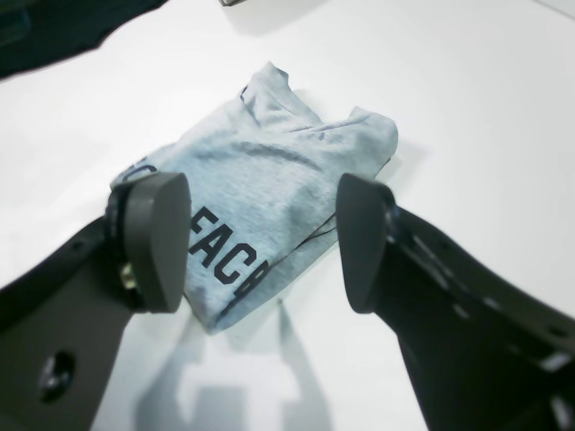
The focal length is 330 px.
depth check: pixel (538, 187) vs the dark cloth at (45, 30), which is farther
The dark cloth at (45, 30).
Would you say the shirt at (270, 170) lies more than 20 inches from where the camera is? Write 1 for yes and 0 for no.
0
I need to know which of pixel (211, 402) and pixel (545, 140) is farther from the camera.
Pixel (545, 140).
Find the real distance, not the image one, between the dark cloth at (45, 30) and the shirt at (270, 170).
About 19.3 inches.
